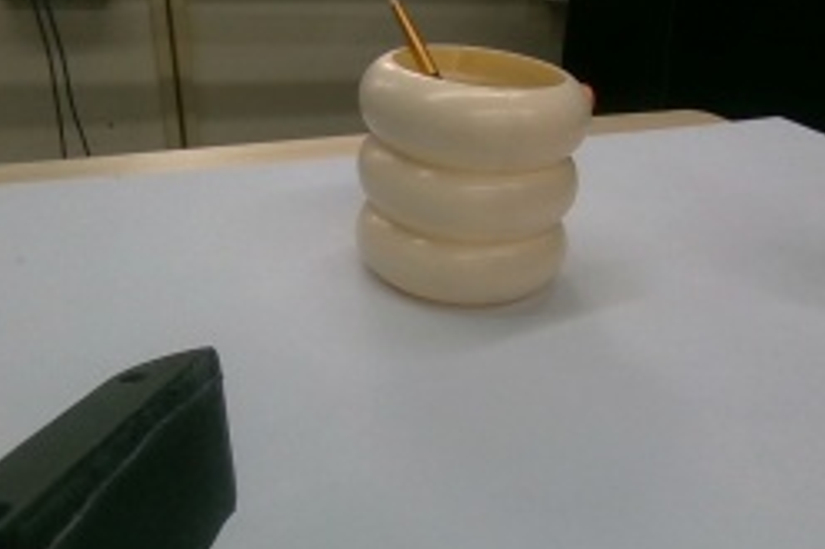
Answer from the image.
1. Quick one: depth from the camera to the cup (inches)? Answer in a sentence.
In camera coordinates, the cup has a depth of 11.7 inches.
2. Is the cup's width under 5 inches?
Yep.
